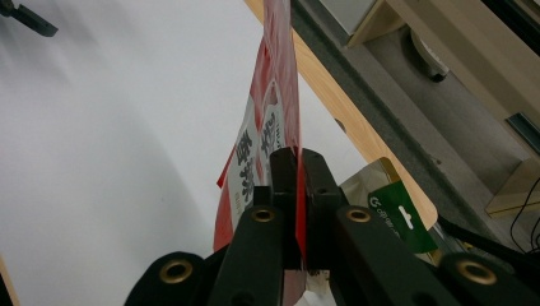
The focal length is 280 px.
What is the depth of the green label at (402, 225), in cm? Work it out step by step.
True span: about 7.2 cm
Opposite edges: (382, 188), (417, 253)
Apparent span = sqrt((417 - 382)^2 + (253 - 188)^2) = 74 px
Depth = focal length * true span / apparent span = 280 * 7.2 / 74 = 27.2 cm
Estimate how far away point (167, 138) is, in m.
0.40
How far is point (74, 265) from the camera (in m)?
0.30
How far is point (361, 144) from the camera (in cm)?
53.6
